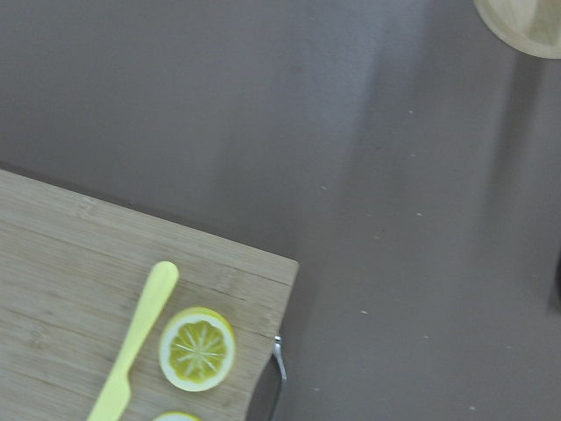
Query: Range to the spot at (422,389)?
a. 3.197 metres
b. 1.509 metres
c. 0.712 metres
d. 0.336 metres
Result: d
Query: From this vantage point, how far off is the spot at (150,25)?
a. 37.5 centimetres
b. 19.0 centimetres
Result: a
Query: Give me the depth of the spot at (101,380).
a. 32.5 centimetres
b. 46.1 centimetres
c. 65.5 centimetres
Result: a
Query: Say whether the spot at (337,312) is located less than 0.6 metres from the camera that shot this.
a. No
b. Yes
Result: b
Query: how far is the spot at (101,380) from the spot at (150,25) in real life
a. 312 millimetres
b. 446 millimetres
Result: a
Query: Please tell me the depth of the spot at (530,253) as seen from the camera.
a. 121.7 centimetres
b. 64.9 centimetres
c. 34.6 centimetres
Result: c
